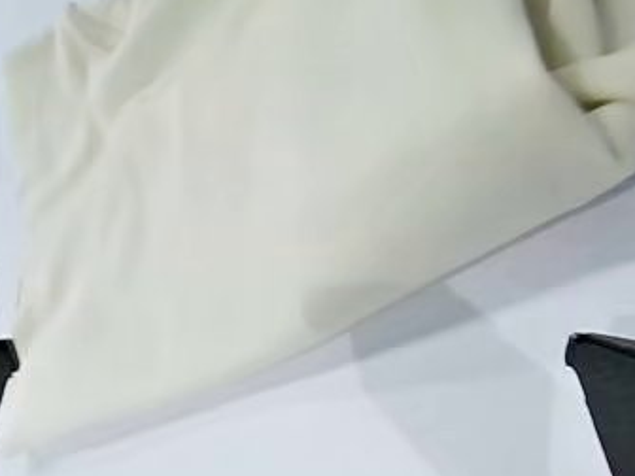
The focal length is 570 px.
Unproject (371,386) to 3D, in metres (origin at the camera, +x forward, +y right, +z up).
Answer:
(0.169, 0.016, -0.045)

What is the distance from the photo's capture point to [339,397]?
6.92 inches

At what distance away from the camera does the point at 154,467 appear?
0.777 ft

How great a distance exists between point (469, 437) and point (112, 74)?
0.26m

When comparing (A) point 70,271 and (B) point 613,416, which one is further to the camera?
(A) point 70,271

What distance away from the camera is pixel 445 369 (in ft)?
0.50

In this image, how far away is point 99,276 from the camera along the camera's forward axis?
0.942 feet

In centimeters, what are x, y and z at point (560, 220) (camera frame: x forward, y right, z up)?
(14.0, 5.9, 0.4)

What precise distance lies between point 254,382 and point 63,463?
15.7 cm

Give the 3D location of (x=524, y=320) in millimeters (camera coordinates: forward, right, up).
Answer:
(140, 52, -20)

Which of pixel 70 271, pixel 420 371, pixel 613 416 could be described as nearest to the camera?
pixel 613 416

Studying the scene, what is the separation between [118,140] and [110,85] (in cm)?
2.9

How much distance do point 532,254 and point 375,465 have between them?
0.242 ft

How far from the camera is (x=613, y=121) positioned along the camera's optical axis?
5.18 inches

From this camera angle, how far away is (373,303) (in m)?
0.17

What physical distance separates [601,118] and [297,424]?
0.409 ft

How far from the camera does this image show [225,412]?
0.21 meters

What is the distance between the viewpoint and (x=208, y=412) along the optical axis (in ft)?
0.73

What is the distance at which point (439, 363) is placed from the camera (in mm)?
154

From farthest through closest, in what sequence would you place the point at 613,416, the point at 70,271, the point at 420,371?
1. the point at 70,271
2. the point at 420,371
3. the point at 613,416

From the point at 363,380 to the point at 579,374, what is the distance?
88 millimetres
